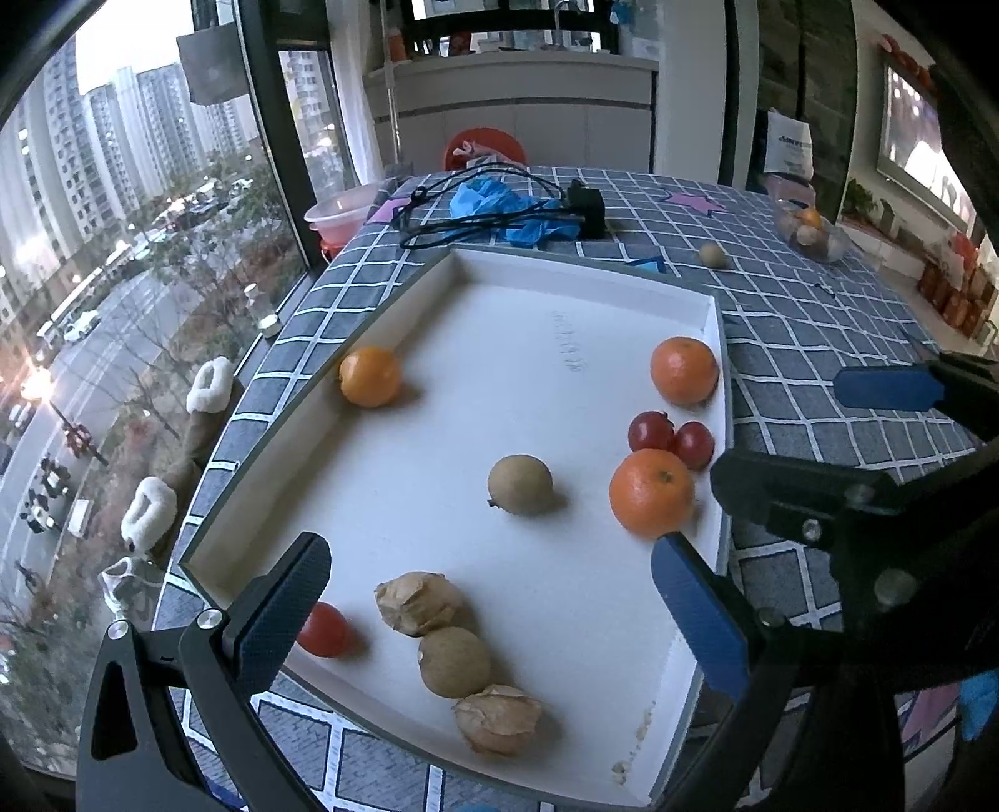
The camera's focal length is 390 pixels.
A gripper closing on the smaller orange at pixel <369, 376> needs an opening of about 1.4 inches.
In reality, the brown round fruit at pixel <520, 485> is 1.1 inches wide.
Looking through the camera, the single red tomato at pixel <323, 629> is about 4.8 inches away.
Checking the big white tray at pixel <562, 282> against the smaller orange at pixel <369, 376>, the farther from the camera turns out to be the big white tray.
